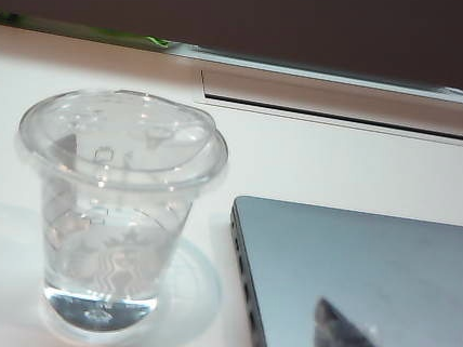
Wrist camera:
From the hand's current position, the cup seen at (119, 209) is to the left.
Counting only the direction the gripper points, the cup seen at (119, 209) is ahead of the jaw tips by 3.7 inches.
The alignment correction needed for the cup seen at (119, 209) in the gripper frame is 0.5 inches left and 1.9 inches down.
